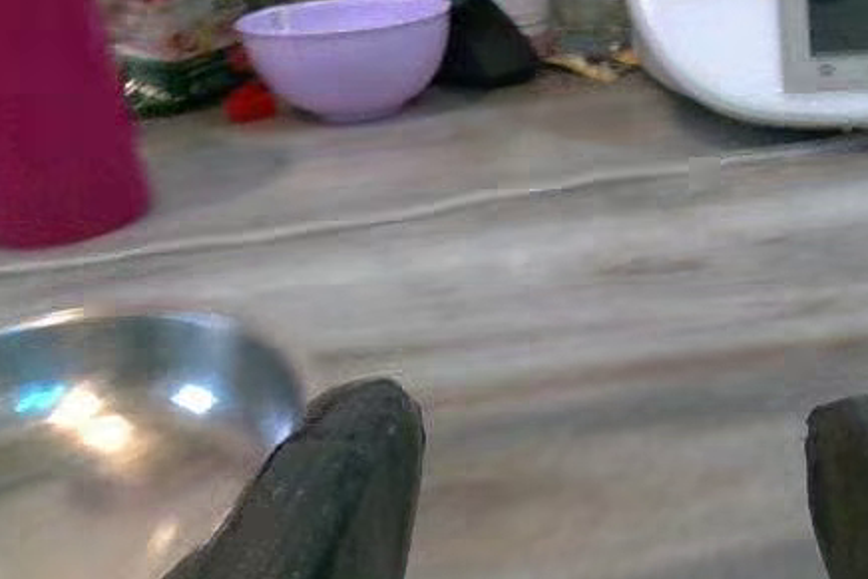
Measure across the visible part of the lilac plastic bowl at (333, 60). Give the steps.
True size ≈ 12.1 cm
Edges: (255, 70), (444, 48)
Size in the image = √((444 - 255)² + (70 - 48)²) = 190 px
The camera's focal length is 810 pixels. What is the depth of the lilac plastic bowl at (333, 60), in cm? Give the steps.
Depth = focal length × true size / size in the image = 810 × 12.1 / 190 = 51.6 cm
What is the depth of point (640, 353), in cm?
27.1
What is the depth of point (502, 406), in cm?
24.6
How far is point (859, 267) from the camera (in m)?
0.317
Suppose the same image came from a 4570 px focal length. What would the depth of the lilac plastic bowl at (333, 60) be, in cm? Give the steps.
Depth = focal length × true size / size in the image = 4570 × 12.1 / 190 = 291.0 cm
